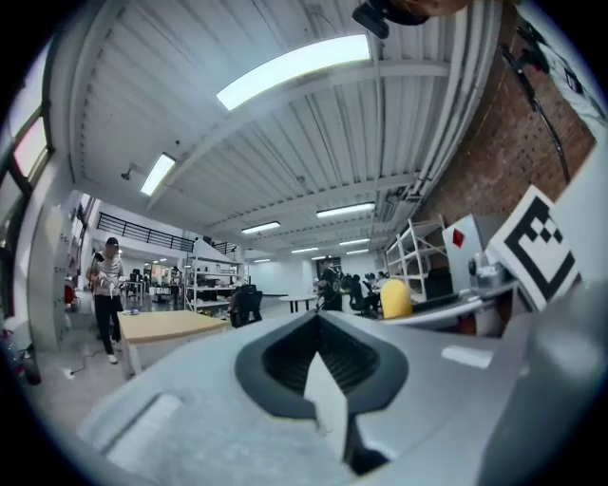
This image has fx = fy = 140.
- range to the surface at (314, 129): 54.0 inches
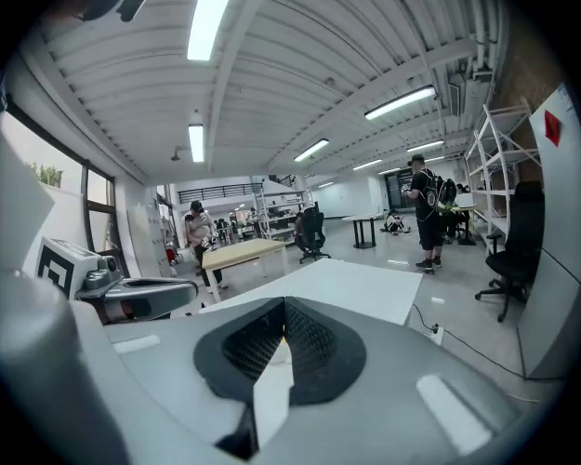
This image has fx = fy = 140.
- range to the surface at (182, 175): 117.2 inches
